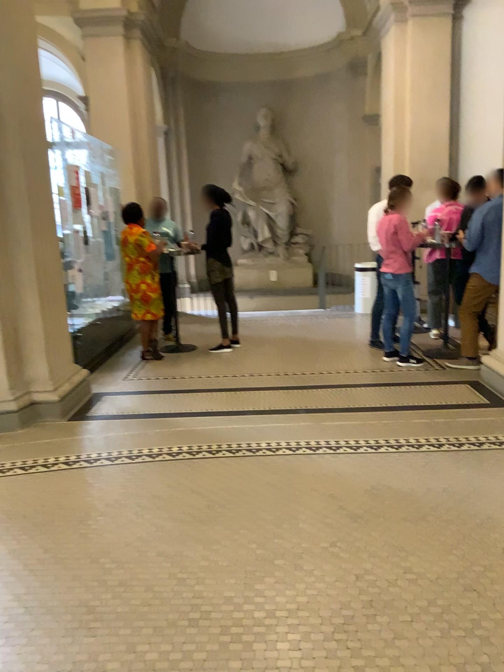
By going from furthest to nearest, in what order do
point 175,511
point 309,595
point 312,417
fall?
point 312,417
point 175,511
point 309,595

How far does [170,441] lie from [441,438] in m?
1.72

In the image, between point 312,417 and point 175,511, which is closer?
point 175,511

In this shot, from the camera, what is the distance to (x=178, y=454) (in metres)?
3.46

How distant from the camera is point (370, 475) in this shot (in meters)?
3.07

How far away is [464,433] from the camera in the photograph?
3.54 metres

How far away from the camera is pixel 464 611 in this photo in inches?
78.3

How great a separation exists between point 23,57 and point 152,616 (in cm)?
362

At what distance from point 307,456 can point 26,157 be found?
282 centimetres

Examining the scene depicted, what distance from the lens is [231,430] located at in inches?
150

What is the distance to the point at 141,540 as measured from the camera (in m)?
2.51

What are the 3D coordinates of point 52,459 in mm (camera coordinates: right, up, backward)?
(-1233, -771, -3434)

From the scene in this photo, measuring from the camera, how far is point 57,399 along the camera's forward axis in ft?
13.8

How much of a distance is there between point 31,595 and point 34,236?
266 centimetres

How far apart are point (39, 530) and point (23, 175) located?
2486 millimetres

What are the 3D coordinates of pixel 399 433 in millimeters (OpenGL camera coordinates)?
(945, -641, -3615)

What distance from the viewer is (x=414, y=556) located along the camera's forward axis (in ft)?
7.60

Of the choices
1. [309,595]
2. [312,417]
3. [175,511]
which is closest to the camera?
[309,595]

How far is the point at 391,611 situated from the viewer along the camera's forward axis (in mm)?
2006

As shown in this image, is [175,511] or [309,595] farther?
[175,511]

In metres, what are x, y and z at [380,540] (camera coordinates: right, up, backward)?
(0.56, -0.90, -2.44)

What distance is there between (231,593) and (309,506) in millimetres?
729
